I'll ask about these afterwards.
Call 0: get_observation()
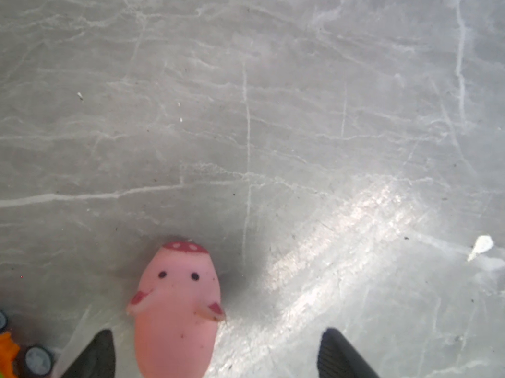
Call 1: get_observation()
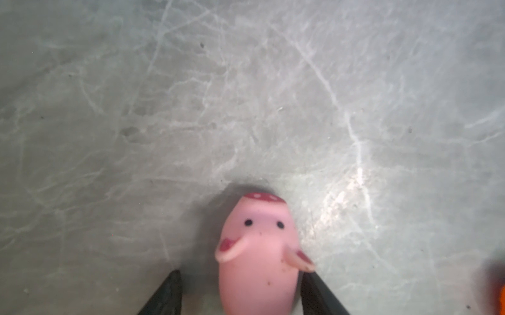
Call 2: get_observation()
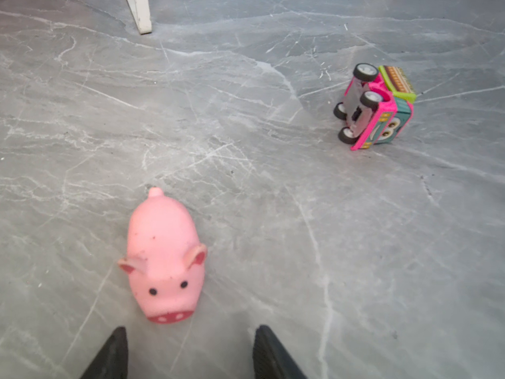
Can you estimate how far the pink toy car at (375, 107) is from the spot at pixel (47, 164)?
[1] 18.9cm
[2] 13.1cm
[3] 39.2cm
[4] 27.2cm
1
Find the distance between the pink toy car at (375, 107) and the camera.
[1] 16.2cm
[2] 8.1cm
1
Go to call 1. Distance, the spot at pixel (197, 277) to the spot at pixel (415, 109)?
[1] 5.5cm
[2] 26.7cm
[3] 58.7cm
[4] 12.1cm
4
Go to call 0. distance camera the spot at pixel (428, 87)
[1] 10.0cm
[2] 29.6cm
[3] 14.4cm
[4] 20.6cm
3
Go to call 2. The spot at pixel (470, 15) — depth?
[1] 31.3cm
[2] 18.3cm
1
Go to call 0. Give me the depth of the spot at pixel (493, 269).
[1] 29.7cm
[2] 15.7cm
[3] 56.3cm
2
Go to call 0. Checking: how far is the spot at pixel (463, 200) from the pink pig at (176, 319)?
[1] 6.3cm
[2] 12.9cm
2
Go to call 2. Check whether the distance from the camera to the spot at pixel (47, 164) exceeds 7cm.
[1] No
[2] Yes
2
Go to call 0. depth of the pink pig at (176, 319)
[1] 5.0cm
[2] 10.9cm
2
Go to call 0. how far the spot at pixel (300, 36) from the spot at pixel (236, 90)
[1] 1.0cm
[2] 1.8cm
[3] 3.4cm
3
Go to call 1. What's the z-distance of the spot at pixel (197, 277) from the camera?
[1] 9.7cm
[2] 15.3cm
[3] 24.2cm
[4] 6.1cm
1
